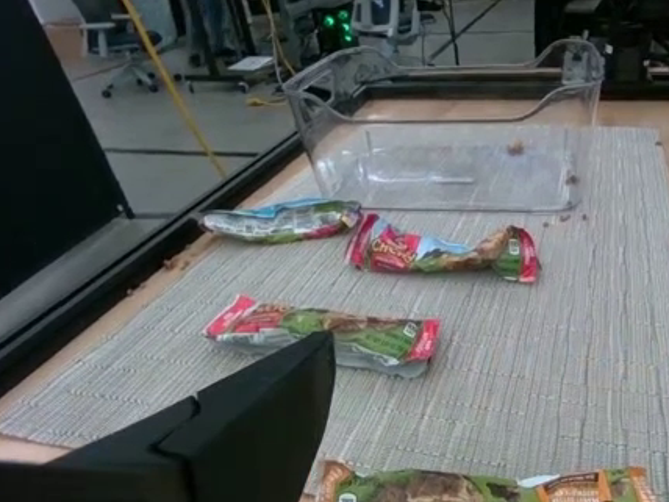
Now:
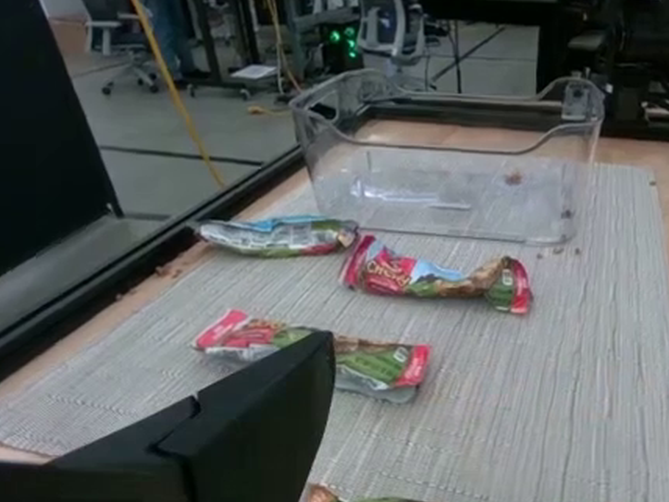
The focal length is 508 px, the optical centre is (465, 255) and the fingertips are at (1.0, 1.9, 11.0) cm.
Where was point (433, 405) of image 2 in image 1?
[446, 378]
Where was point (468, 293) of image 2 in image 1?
[475, 265]
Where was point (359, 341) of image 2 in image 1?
[368, 318]
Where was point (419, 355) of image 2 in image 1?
[429, 330]
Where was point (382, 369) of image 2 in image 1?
[392, 345]
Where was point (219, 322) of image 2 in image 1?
[228, 310]
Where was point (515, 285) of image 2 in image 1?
[522, 254]
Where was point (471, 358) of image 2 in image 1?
[481, 330]
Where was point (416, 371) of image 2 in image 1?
[427, 345]
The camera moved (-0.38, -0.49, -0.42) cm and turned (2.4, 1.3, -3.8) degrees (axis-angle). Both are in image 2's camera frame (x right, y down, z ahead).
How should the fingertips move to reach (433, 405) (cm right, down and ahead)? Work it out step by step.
Match in image 1: (446, 378)
Lens distortion: small
Without the rotation = (446, 378) rotated by (-2.4, -1.3, 3.8) degrees = (425, 399)
Parallax in x = 425 - 433 = -8 px, too small to triangulate
Depth ≈ 27.8 cm
Right of the camera = (x - centre x) * depth / focal length = (433 - 465) * 27.8 / 508 = -1.8 cm
Down from the camera = (y - centre y) * depth / focal length = (405 - 255) * 27.8 / 508 = 8.2 cm
From the fingertips = (right, down, depth) - fingertips = (-1.8, 8.2, 27.8) - (1.0, 1.9, 11.0) = (-2.8, 6.3, 16.8) cm
Would the fingertips close on that exact spot? no
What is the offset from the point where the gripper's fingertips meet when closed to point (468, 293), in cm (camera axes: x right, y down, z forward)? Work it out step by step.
Match in image 1: (475, 265)
Lens distortion: small
Without the rotation = (475, 265) rotated by (-2.4, -1.3, 3.8) degrees = (462, 287)
Parallax in x = 462 - 468 = -6 px, too small to triangulate
Depth ≈ 35.5 cm
Right of the camera = (x - centre x) * depth / focal length = (468 - 465) * 35.5 / 508 = 0.2 cm
Down from the camera = (y - centre y) * depth / focal length = (293 - 255) * 35.5 / 508 = 2.7 cm
From the fingertips = (right, down, depth) - fingertips = (0.2, 2.7, 35.5) - (1.0, 1.9, 11.0) = (-0.8, 0.8, 24.5) cm
Would the fingertips close on that exact spot? no
